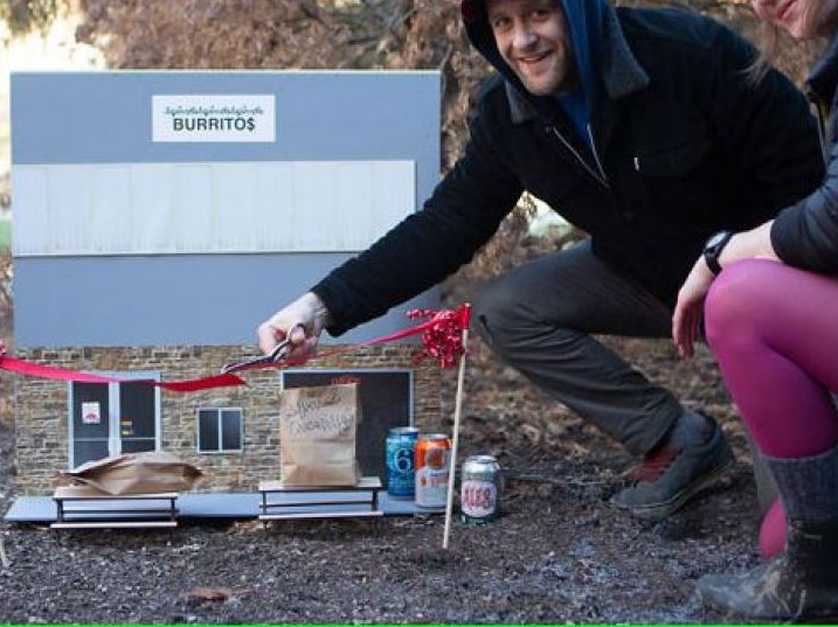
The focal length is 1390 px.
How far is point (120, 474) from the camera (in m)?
3.65
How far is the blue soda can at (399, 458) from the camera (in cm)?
388.1
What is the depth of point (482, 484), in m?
3.77
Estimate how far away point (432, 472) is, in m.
3.82
